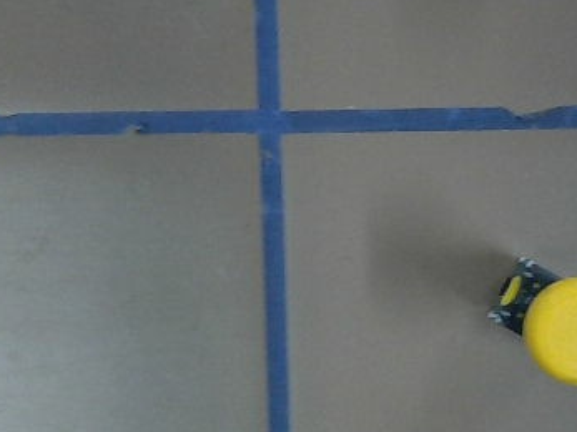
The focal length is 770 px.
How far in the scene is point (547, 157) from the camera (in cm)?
33.2

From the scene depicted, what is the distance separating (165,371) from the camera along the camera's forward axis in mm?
354

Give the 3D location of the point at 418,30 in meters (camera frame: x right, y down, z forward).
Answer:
(0.056, -0.080, 0.335)

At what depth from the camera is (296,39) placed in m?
0.340

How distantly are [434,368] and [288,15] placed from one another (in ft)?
0.552

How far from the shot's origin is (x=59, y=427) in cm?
36.0

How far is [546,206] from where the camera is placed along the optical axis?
33.3 centimetres

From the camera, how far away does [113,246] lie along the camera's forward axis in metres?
0.353

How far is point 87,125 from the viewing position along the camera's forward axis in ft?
1.154

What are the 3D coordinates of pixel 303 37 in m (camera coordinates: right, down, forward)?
(0.007, -0.077, 0.340)

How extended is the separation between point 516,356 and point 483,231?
0.058 m

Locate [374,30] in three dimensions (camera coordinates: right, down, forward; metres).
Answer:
(0.038, -0.080, 0.337)

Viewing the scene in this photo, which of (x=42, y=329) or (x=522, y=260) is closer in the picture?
(x=522, y=260)

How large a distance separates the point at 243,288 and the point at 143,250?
4.8 centimetres

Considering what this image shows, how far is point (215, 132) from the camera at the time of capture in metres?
0.346

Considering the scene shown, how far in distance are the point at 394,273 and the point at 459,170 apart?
2.11 inches

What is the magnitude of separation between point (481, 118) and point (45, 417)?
0.238 m

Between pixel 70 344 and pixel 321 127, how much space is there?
0.150 metres

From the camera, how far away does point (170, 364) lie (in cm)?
35.3
